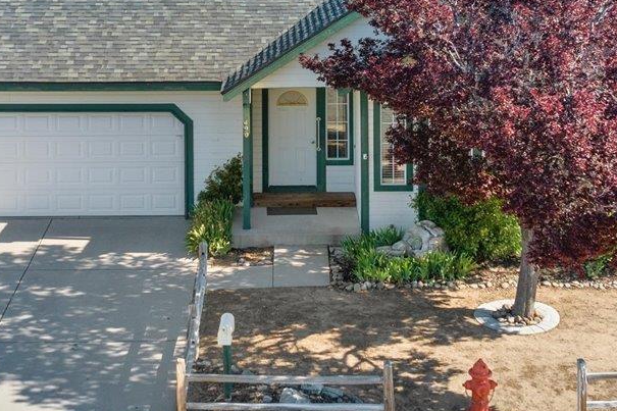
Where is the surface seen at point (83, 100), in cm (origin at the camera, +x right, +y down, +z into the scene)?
(-417, -194, 1924)

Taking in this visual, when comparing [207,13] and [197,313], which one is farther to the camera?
[207,13]

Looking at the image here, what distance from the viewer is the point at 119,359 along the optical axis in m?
13.6

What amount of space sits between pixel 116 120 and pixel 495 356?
29.2ft

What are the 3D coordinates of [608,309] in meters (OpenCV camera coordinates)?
(4.33, 1.49, 15.50)

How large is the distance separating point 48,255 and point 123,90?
3.40 meters

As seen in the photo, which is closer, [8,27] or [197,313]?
[197,313]

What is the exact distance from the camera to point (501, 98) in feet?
40.0

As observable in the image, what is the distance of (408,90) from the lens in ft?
44.2

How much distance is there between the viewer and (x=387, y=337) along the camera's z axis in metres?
14.4

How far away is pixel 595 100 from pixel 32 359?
7.75m

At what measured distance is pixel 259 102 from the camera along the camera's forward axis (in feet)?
64.1

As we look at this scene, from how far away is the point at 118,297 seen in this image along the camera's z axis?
15696 mm

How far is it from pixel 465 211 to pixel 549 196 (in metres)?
5.07

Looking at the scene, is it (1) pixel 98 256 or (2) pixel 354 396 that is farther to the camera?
(1) pixel 98 256

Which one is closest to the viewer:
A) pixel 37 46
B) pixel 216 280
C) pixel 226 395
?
pixel 226 395

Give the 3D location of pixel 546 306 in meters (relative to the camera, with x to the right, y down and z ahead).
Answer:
(3.43, 1.45, 15.46)

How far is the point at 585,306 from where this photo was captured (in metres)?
15.6

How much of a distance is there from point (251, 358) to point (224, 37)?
8.19 m

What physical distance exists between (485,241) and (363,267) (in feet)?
7.08

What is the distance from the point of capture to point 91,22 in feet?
66.0

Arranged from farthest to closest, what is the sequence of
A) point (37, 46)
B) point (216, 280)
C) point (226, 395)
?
point (37, 46) → point (216, 280) → point (226, 395)

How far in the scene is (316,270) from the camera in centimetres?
1695
